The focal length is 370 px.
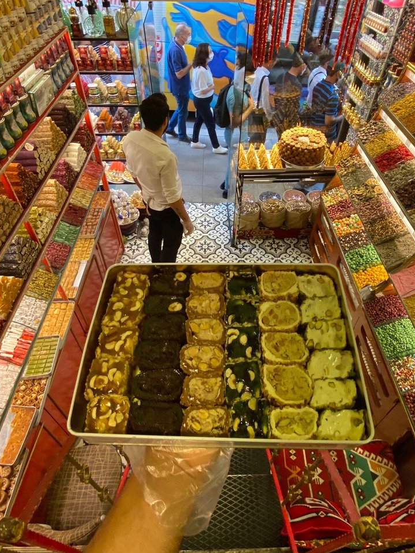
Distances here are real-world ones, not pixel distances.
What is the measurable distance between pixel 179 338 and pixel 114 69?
404 cm

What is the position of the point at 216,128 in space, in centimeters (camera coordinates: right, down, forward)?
(19, -303, 721)

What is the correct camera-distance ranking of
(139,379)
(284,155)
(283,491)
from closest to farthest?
(139,379)
(283,491)
(284,155)

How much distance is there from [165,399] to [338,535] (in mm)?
1605

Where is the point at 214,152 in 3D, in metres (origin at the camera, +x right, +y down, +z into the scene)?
(0.13, -2.27, 6.45)

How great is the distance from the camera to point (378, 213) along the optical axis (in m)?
3.41

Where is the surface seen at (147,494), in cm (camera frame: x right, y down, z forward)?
(-25, 91, 169)

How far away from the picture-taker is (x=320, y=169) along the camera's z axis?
4.16 metres

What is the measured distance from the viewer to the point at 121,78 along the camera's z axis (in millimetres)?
4929

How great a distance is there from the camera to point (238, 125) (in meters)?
4.00

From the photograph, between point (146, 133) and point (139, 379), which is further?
point (146, 133)

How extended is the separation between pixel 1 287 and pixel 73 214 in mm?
1255

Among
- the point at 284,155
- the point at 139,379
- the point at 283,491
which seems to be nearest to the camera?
the point at 139,379

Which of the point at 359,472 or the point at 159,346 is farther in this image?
the point at 359,472

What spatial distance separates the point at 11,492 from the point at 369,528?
2.12 meters

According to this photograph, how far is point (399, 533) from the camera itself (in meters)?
1.76

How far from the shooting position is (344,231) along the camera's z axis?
151 inches

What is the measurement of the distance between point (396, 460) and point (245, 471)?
46.0 inches

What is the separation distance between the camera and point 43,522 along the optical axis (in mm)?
2860

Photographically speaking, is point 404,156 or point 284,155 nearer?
point 404,156

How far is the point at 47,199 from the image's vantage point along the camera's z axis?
128 inches

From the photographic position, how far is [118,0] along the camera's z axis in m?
5.35

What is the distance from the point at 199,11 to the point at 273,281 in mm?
6659
